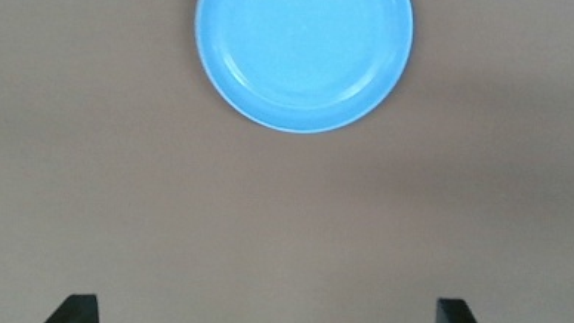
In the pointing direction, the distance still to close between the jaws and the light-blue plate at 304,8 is 38.9 cm.
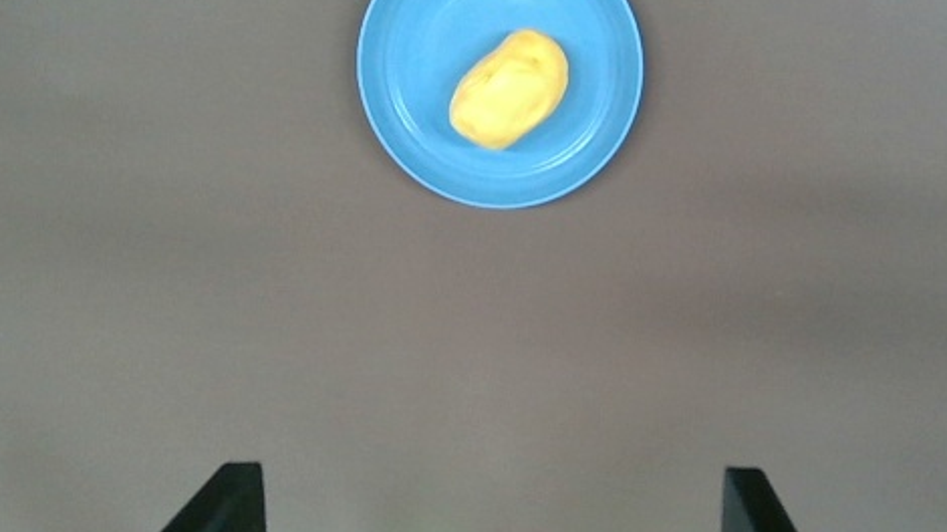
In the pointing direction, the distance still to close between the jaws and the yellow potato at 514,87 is 36.7 cm.
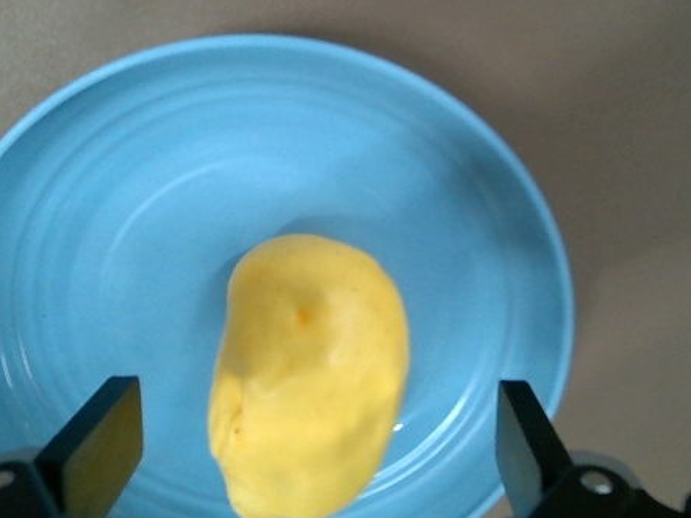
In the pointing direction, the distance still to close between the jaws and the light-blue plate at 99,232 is 3.8 cm.
